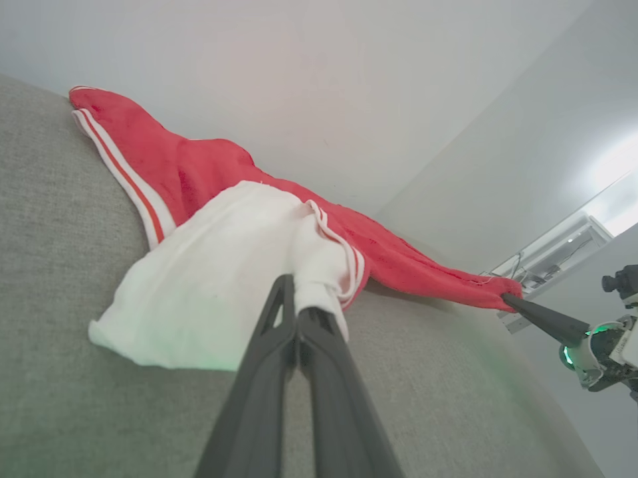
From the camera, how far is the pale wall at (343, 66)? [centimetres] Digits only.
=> 45.6
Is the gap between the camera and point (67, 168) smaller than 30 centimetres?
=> Yep
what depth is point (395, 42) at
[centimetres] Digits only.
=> 45.7
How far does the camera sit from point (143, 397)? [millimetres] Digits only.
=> 130
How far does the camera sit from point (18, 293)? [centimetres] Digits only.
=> 12.4
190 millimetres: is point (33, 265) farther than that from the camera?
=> Nope
